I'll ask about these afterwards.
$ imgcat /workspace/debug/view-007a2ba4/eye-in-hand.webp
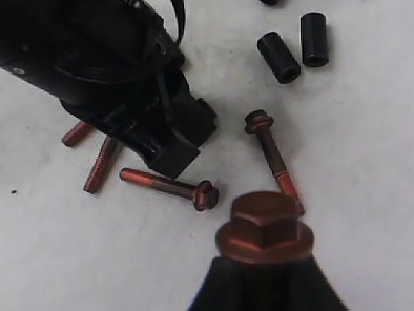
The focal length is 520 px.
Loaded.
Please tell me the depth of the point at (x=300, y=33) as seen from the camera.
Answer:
~35 centimetres.
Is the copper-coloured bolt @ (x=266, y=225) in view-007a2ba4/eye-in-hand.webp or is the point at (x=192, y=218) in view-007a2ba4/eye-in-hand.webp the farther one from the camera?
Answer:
The point at (x=192, y=218) in view-007a2ba4/eye-in-hand.webp.
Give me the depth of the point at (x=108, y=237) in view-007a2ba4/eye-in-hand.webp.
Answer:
~36 centimetres.
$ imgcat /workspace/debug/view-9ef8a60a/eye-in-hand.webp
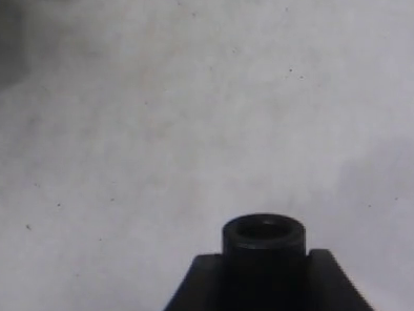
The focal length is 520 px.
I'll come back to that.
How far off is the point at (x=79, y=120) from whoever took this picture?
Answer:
~23 centimetres.
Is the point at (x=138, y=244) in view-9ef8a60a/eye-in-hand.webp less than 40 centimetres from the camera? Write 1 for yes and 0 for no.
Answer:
1
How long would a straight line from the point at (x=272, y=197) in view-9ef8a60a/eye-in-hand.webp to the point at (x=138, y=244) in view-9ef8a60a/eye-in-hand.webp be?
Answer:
~6 centimetres.
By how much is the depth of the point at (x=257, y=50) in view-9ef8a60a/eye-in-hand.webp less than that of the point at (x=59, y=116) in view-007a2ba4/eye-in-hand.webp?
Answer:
18 centimetres.
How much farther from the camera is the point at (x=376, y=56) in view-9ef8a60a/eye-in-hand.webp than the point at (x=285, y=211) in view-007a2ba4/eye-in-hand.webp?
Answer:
11 centimetres.
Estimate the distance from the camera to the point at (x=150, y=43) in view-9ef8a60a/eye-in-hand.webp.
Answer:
~23 centimetres.
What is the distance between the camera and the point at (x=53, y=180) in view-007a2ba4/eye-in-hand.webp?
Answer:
~39 centimetres.
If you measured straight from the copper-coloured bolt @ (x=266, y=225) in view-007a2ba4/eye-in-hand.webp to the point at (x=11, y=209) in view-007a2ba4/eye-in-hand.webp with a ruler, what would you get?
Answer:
~33 centimetres.
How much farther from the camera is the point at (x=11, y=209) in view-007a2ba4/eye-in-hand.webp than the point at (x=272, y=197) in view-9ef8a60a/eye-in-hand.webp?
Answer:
18 centimetres.
